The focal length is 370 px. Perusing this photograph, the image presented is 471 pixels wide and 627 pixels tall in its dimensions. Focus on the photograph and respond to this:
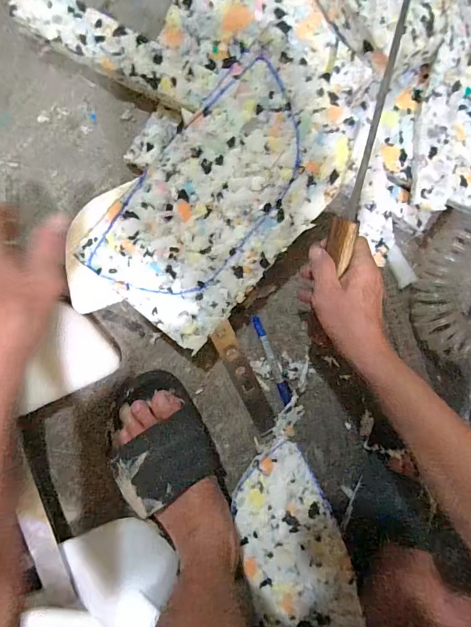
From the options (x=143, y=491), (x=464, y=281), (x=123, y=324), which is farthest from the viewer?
(x=464, y=281)

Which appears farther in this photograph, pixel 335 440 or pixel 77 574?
pixel 335 440

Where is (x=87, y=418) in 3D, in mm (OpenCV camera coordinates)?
(-184, 130, 460)

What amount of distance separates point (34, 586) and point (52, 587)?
0.025m

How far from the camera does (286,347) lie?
1.603ft

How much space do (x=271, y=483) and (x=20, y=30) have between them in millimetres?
593

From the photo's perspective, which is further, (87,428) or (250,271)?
(87,428)

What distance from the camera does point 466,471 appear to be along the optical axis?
301 mm

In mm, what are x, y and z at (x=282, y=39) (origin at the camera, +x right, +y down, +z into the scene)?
(46, -270, 364)

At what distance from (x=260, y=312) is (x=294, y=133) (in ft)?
0.688

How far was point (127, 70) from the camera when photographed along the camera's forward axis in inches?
15.62

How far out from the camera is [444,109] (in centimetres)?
42.3

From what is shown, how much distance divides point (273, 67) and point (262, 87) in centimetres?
2.1

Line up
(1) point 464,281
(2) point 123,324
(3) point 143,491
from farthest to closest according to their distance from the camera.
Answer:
(1) point 464,281 > (2) point 123,324 > (3) point 143,491

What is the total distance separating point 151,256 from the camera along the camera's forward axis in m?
0.391

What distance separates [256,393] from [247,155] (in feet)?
0.943

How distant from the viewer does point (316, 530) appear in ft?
1.491

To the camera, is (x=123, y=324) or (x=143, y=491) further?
(x=123, y=324)

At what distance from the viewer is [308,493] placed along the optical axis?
1.517 feet

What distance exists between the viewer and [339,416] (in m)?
0.517

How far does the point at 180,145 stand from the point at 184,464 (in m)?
0.347

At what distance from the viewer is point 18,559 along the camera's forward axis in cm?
25.4

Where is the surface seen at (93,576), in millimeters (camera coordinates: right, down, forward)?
(-159, 295, 415)
